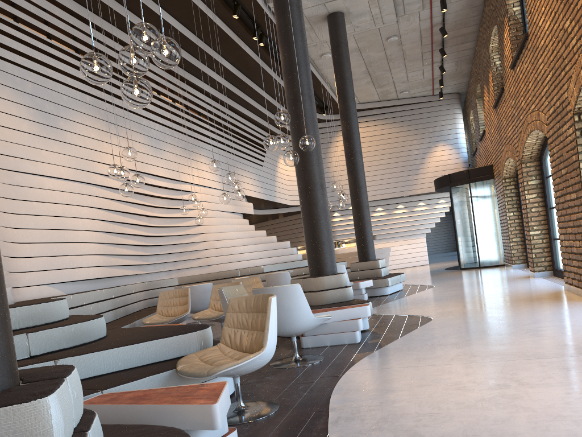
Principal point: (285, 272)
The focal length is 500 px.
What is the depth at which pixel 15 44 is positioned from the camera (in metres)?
6.48

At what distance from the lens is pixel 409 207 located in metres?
19.4

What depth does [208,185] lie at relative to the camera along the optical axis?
11.6 meters

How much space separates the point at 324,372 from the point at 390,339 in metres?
1.35

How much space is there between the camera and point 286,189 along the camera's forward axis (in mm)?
17820

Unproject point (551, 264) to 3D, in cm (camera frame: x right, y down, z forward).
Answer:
(500, -15, 942)

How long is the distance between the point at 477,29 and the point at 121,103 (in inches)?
369

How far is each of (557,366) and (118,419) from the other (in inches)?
113

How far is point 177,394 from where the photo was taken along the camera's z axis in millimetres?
2614

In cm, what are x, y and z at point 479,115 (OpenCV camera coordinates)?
(609, -490, 1567)

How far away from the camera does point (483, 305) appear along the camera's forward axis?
679cm

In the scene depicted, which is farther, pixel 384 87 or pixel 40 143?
pixel 384 87

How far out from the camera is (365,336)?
5.70 m

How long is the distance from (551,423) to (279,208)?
16596 millimetres

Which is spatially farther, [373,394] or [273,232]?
[273,232]

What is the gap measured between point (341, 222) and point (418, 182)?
3.13m

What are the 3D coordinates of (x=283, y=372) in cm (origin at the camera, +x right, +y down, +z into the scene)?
(-2, 88, 445)

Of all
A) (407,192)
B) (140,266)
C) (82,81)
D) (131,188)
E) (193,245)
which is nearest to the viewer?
(131,188)

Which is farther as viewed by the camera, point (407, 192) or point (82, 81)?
point (407, 192)

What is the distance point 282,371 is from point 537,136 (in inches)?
267

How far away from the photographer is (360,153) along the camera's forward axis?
10693mm

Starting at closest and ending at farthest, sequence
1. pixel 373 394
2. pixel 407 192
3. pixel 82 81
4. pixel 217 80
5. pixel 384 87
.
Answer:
pixel 373 394 < pixel 82 81 < pixel 217 80 < pixel 384 87 < pixel 407 192

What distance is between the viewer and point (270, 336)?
3.26 meters
